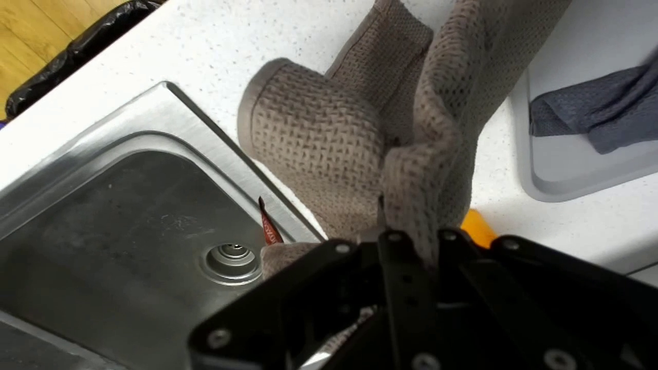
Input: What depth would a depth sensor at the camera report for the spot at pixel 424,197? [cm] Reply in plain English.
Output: The camera depth at the spot at pixel 424,197 is 13.0 cm.
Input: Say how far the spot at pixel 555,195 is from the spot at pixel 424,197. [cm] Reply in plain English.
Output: Measured in 3D, the distance from the spot at pixel 555,195 to the spot at pixel 424,197 is 37.3 cm.
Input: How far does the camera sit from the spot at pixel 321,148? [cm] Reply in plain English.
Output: The z-distance from the camera to the spot at pixel 321,148 is 15.5 cm.
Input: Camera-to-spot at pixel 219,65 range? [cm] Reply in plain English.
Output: The spot at pixel 219,65 has a depth from the camera of 31.9 cm.
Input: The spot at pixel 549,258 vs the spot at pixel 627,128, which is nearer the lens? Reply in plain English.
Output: When the spot at pixel 549,258 and the spot at pixel 627,128 are compared by distance to the camera, the closer is the spot at pixel 549,258.
